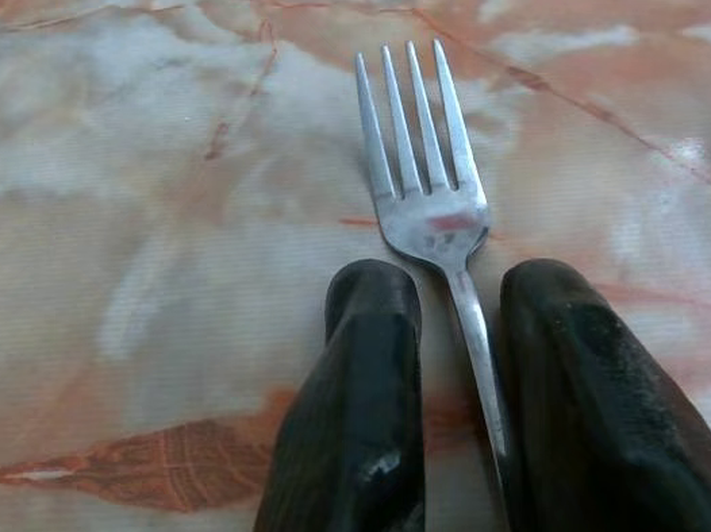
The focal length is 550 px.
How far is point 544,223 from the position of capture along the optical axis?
12.0 centimetres

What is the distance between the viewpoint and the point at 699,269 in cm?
10.9

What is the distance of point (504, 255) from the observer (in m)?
0.115

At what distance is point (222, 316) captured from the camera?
0.115 metres

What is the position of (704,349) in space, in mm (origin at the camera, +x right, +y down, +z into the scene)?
(65, 16, 99)

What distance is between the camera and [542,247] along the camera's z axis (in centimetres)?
11.6

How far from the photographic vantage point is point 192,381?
0.350 feet

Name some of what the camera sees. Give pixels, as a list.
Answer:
- silver metal fork (437, 220)

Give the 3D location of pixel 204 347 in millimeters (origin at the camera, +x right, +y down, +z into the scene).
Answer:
(-30, 17, 111)

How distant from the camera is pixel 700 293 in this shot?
105 millimetres

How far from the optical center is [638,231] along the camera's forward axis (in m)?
0.116
